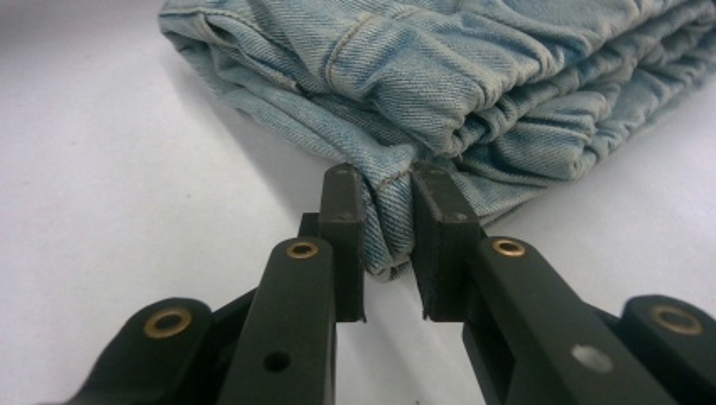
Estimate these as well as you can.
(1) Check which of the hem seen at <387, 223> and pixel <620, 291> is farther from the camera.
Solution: pixel <620, 291>
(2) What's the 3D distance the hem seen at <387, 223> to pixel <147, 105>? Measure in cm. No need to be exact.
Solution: 14
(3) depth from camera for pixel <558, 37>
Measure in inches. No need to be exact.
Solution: 4
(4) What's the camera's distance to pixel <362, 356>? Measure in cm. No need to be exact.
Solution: 12
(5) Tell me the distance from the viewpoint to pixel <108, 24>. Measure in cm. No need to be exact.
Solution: 20
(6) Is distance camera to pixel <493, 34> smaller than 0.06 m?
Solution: no
